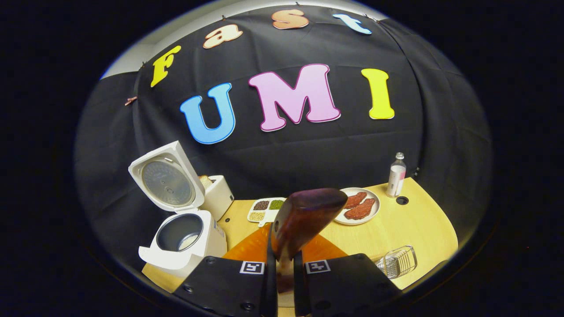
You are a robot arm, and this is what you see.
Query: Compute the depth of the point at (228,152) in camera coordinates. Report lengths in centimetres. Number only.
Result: 67.8
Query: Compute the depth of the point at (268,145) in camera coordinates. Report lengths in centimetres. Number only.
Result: 65.3
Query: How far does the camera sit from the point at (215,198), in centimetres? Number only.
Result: 52.5
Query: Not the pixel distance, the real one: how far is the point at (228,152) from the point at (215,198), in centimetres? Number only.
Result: 27.5
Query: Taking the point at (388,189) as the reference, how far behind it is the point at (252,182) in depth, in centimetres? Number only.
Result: 29.8
